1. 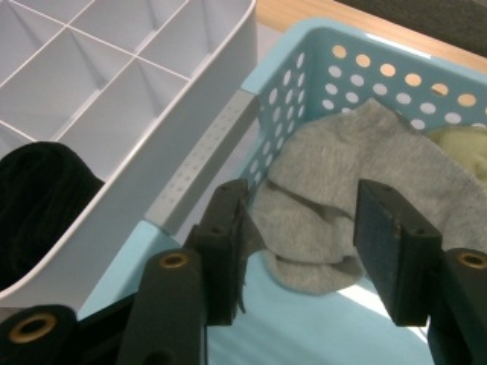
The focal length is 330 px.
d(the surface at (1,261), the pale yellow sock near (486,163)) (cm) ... 24.6
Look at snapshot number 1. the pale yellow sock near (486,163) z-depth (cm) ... 17.3
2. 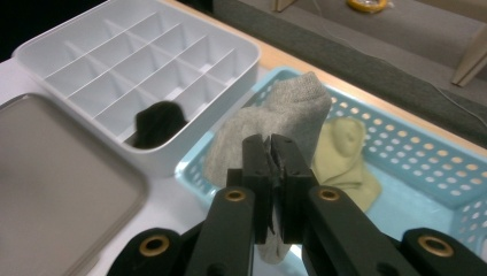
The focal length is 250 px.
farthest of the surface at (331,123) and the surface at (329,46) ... surface at (329,46)
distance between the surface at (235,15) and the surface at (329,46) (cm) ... 67.2
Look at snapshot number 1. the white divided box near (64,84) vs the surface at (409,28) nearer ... white divided box near (64,84)
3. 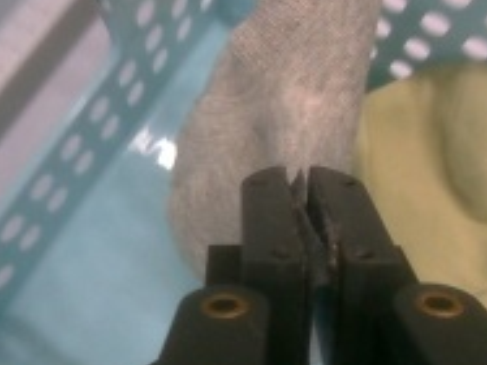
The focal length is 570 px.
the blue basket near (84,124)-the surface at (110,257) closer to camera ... blue basket near (84,124)
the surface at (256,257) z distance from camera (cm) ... 7.9
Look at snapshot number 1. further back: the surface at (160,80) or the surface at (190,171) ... surface at (160,80)
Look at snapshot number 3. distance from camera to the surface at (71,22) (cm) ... 14.2
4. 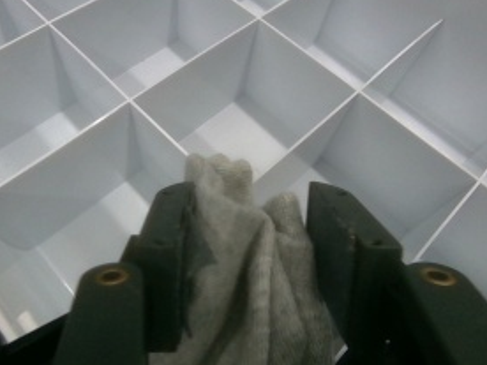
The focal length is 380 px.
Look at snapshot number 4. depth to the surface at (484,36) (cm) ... 19.9
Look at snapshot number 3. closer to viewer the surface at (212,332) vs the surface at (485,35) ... surface at (212,332)
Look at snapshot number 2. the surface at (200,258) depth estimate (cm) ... 4.9
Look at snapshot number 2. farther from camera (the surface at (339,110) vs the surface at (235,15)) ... surface at (235,15)
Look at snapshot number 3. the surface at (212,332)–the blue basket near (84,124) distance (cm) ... 12.3
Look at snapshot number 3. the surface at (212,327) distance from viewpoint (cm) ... 6.7
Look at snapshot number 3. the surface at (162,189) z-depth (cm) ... 20.9
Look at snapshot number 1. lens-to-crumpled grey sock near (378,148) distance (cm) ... 20.4
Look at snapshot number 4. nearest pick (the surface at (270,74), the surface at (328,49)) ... surface at (270,74)
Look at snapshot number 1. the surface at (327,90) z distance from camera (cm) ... 22.0
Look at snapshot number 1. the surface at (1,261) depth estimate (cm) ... 15.3
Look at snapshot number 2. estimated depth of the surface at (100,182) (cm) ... 33.3
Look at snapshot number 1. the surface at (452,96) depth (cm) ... 17.1
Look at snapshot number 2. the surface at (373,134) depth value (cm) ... 31.9
